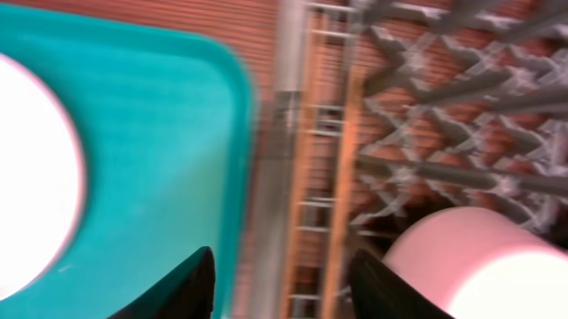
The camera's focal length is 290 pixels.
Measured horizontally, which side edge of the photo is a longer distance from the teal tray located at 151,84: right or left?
right
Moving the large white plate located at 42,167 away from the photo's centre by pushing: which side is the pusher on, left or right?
right
